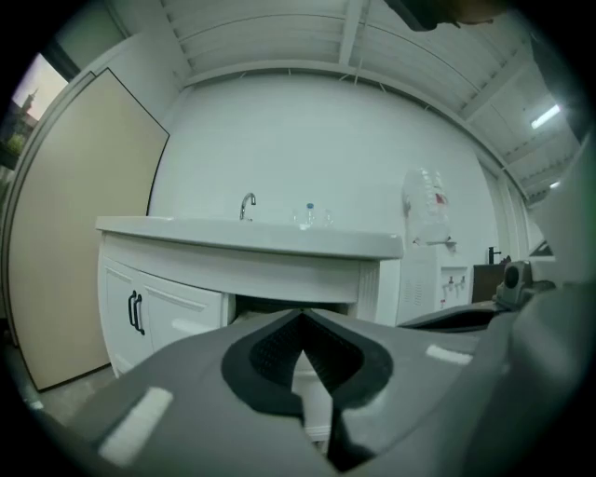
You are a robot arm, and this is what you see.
depth reading for pixel 331,135:
861 millimetres
which farther pixel 285,267 or pixel 288,243:
Pixel 285,267
pixel 206,235 depth from viewpoint:
239 millimetres
pixel 206,235 ↔ pixel 288,243 distance:
159 millimetres
more remote of pixel 258,110 and pixel 410,310:
Pixel 258,110
lens-to-pixel 304,225 distance:
245 millimetres
